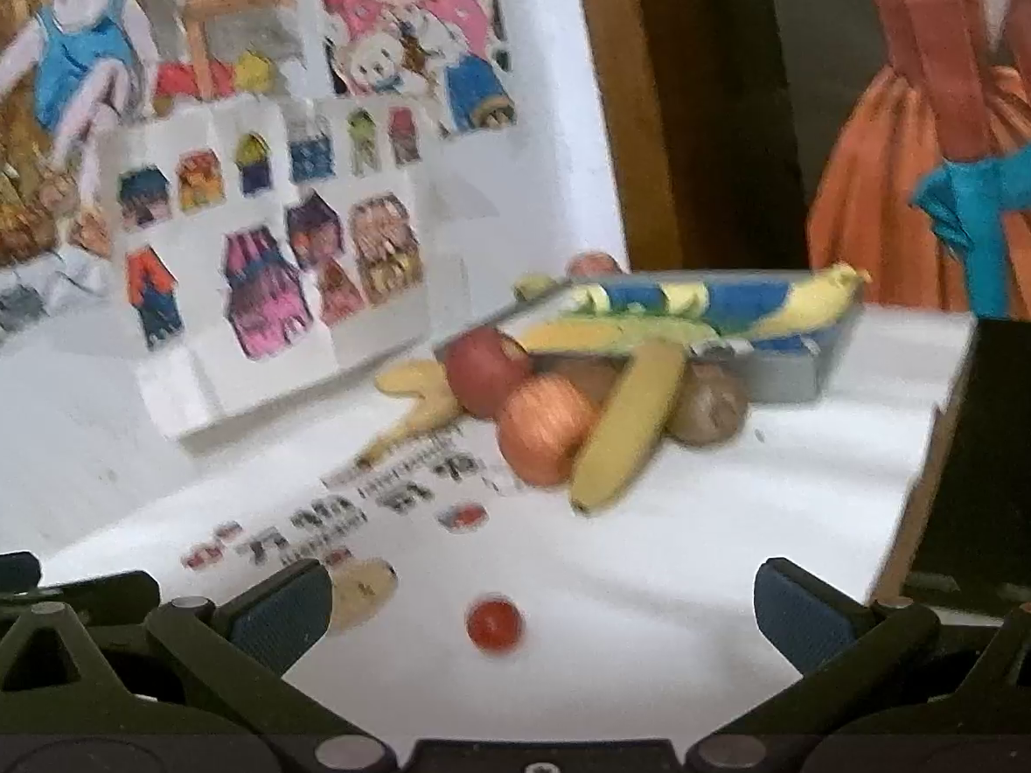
The kiwi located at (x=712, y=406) would fall on which page of a book spread, left or right, if the image is printed as-is? Right
If I want to set a napkin beside the small red tomato located at (x=493, y=623) on the side facing the kiwi, which side of the small red tomato located at (x=493, y=623) is that in the image, left or right? Right
If a photographer sorted just the kiwi and the small red tomato located at (x=493, y=623) into near and far layers, would the small red tomato located at (x=493, y=623) go in the background or the foreground? The foreground
If a horizontal line sweeps down the photo from its top edge, which would it touch first, the kiwi or the small red tomato located at (x=493, y=623)? The kiwi
Using a depth slice that isolates whichever of the small red tomato located at (x=493, y=623) and the kiwi is nearer, would the slice exclude the kiwi? Yes
